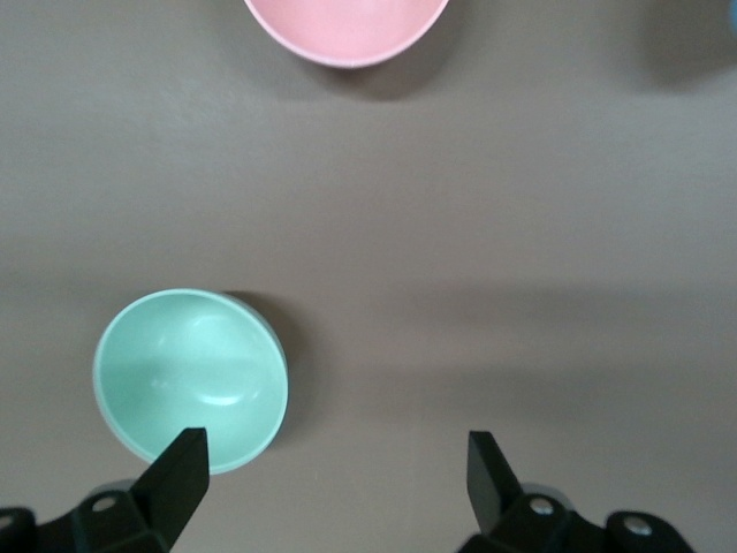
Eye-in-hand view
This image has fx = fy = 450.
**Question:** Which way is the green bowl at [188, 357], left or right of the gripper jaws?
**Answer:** left

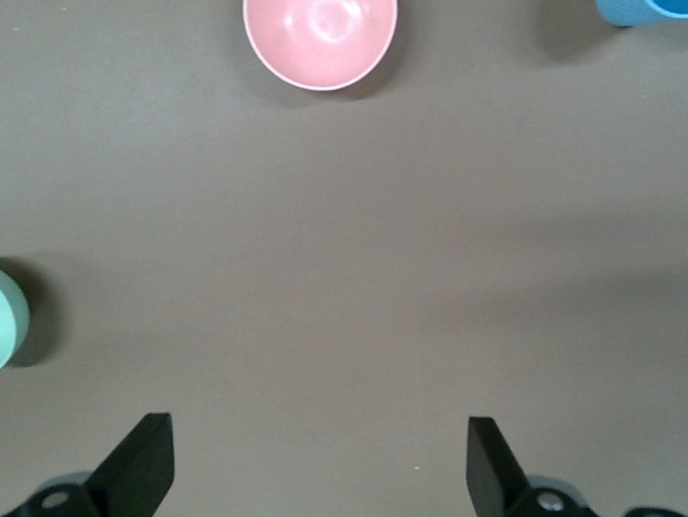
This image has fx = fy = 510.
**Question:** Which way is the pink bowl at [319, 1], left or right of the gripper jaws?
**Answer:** left

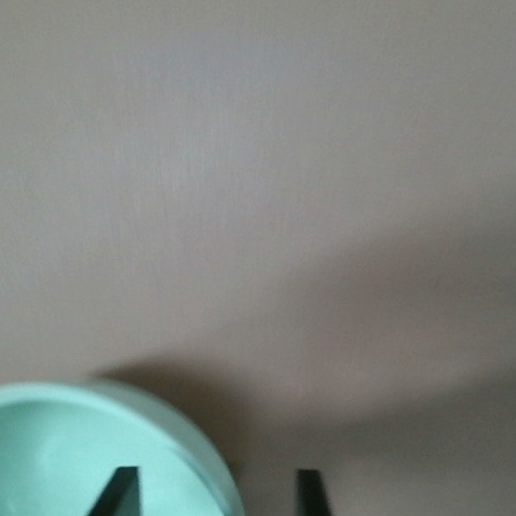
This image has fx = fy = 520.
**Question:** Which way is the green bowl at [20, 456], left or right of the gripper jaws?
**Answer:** left

